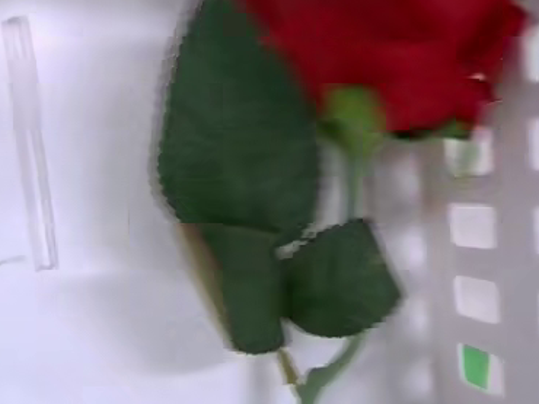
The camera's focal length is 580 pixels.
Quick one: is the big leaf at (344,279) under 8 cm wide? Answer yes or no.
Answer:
yes
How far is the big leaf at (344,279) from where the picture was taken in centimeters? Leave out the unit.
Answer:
16.6
